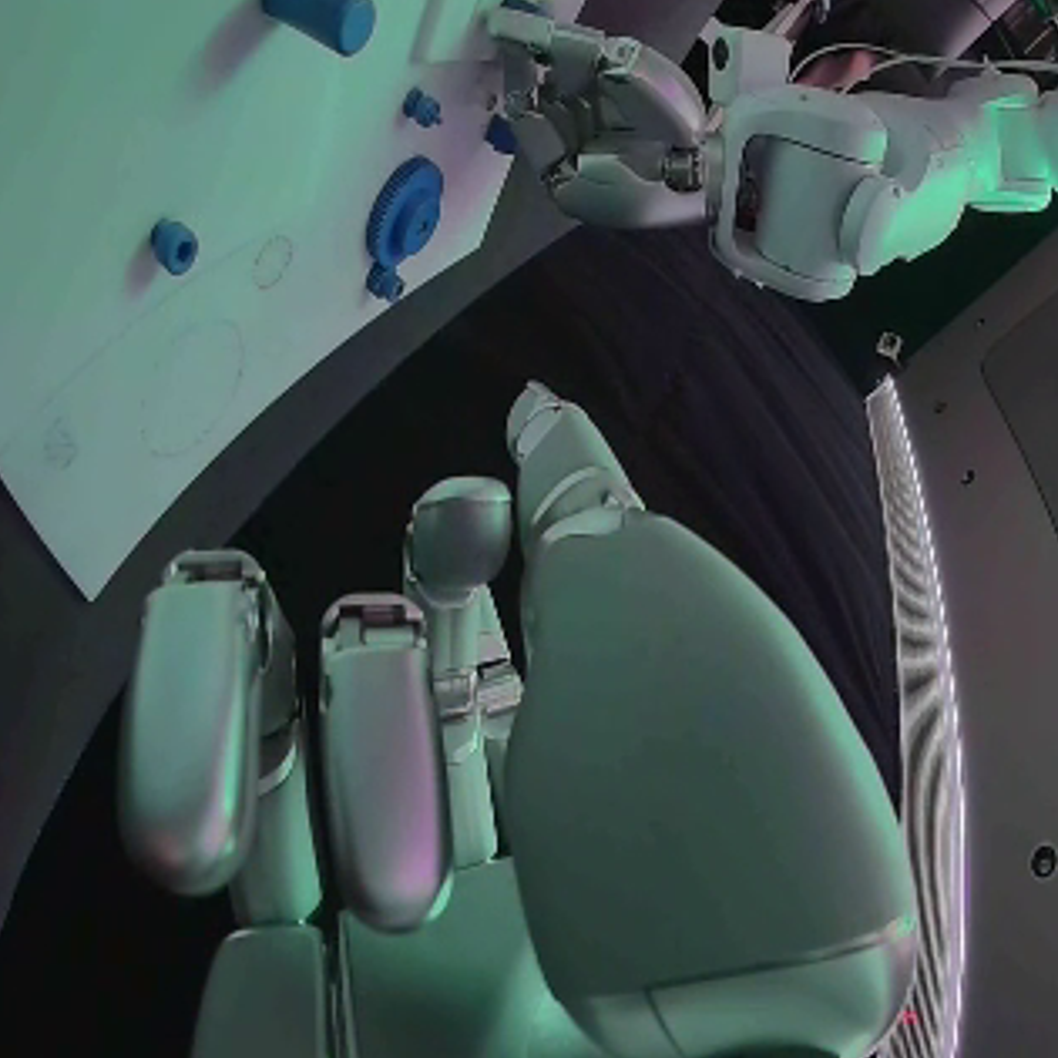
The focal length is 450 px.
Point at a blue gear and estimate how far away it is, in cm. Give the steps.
Location: (404, 216)
Edges: (380, 265), (431, 162)
Span in pixels = sqrt((431 - 380)^2 + (265 - 162)^2) = 115 px
Actual span: about 5.9 cm
Distance from the camera = focal length * actual span / span in pixels = 450 * 5.9 / 115 = 23.1 cm
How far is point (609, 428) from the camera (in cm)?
93.0
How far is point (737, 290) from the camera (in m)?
1.815
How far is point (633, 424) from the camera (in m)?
0.997
